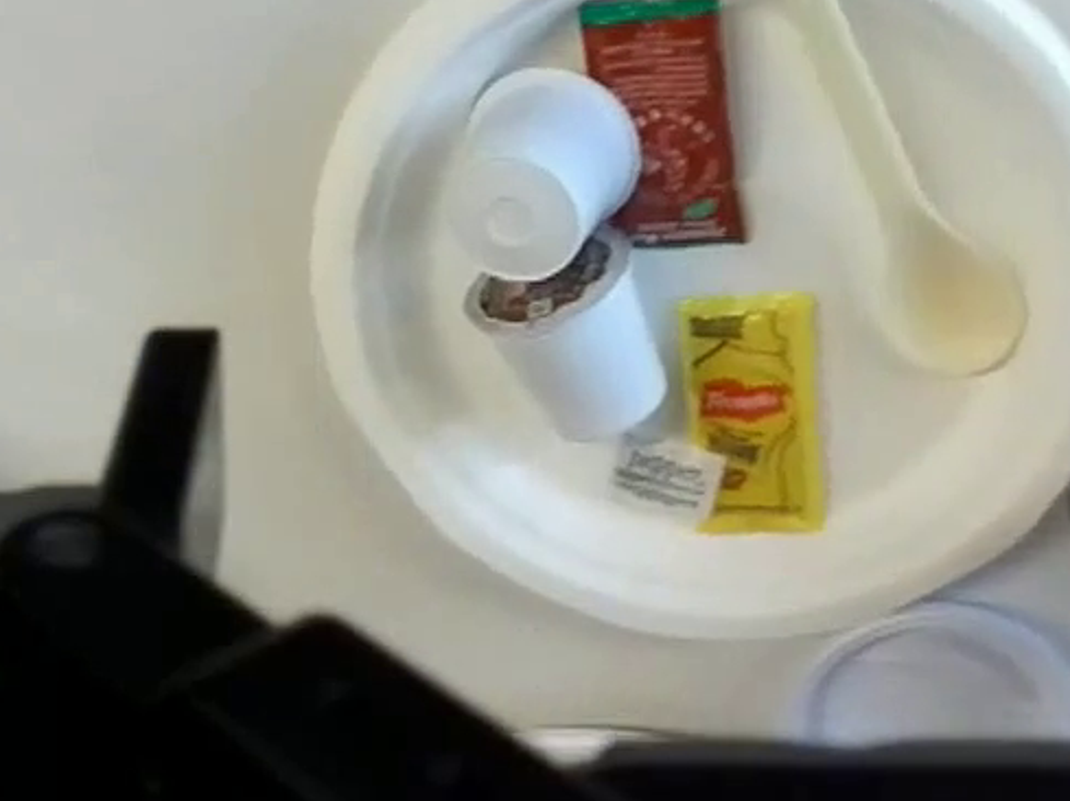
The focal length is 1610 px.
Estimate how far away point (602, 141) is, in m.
0.43
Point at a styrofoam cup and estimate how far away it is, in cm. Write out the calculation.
Position in the image: (545, 167)
Endpoints: (509, 280), (578, 72)
Apparent span = sqrt((578 - 509)^2 + (280 - 72)^2) = 219 px
Physical span: about 6.0 cm
Distance from the camera = focal length * physical span / apparent span = 1610 * 6.0 / 219 = 44.1 cm
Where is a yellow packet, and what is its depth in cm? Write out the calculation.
Position in the image: (740, 331)
Endpoints: (690, 418), (817, 410)
Apparent span = sqrt((817 - 690)^2 + (418 - 410)^2) = 127 px
Physical span: about 3.6 cm
Distance from the camera = focal length * physical span / apparent span = 1610 * 3.6 / 127 = 45.6 cm
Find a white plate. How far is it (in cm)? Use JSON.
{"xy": [944, 445], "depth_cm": 46.4}
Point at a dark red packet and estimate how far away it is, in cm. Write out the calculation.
Position in the image: (653, 40)
Endpoints: (647, 1), (676, 246)
Apparent span = sqrt((676 - 647)^2 + (246 - 1)^2) = 247 px
Physical span: about 7.0 cm
Distance from the camera = focal length * physical span / apparent span = 1610 * 7.0 / 247 = 45.6 cm
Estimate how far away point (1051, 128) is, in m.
0.42
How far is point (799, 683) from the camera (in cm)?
50.1
